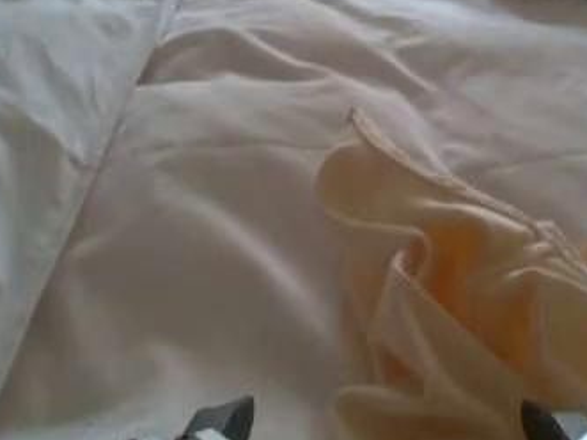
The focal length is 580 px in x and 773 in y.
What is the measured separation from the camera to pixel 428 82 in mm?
553

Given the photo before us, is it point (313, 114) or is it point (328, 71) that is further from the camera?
point (328, 71)

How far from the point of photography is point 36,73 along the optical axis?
42.9cm

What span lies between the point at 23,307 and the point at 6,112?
0.373 feet

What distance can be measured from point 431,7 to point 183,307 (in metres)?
0.505

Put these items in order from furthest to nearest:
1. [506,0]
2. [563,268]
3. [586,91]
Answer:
1. [506,0]
2. [586,91]
3. [563,268]

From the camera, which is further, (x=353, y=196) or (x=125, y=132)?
(x=125, y=132)

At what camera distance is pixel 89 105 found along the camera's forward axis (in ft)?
1.468

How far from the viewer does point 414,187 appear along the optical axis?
0.943ft

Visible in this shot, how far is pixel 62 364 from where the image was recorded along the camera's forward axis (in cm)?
31.4

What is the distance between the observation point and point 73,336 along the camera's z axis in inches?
12.77

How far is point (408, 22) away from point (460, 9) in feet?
0.335

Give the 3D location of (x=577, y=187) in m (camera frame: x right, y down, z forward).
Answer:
(0.217, -0.019, 0.418)

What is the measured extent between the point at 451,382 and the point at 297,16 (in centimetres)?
46.4

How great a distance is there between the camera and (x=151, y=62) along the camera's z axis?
1.849 ft

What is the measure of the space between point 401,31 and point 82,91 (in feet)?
1.151

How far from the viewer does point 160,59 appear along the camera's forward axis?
570 mm

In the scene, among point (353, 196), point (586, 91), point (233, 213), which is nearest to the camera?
point (353, 196)

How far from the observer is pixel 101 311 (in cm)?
33.3

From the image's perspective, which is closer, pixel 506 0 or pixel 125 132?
pixel 125 132

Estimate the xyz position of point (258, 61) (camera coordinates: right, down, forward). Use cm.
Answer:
(-3.1, -11.3, 55.6)

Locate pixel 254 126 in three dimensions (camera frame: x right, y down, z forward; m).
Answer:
(-0.028, -0.053, 0.446)

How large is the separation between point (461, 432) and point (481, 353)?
0.025 meters
